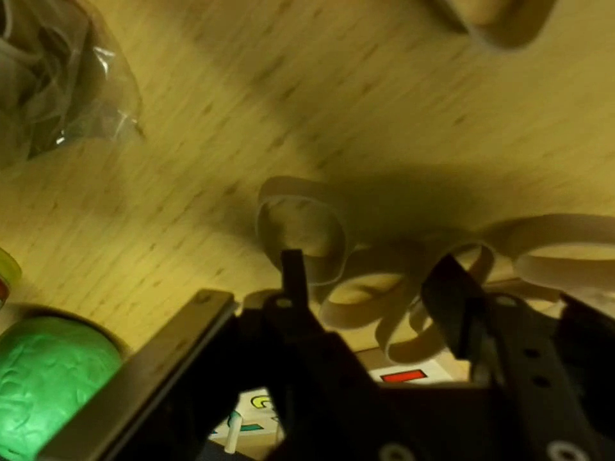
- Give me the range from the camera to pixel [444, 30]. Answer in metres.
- 0.116 metres, roughly.
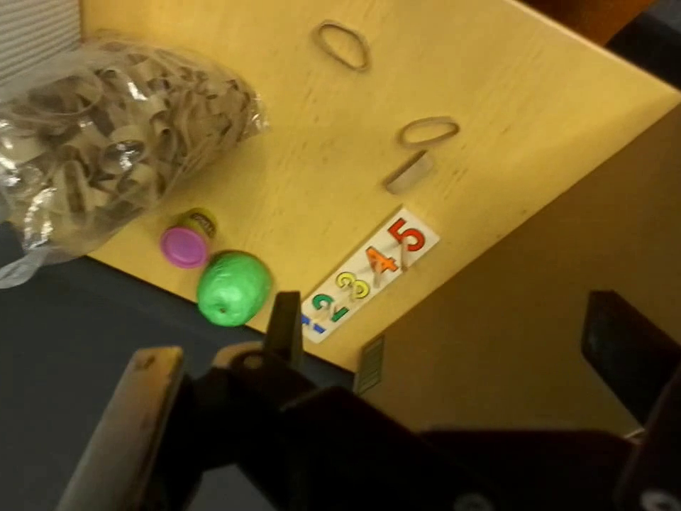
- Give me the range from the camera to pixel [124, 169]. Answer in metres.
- 0.360 metres, roughly.
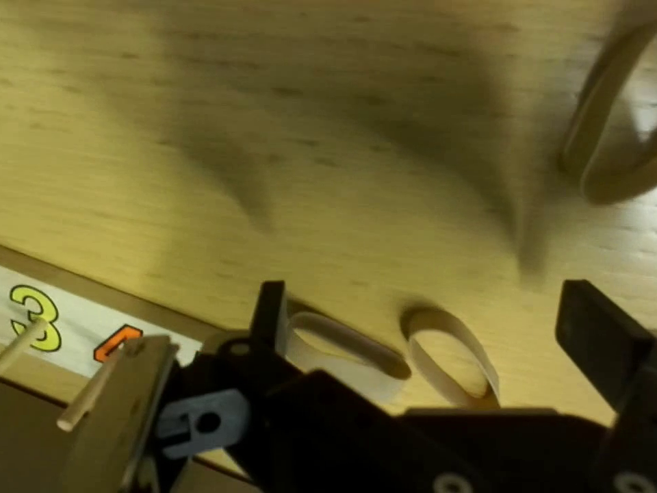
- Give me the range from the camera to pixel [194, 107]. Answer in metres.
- 0.176 metres, roughly.
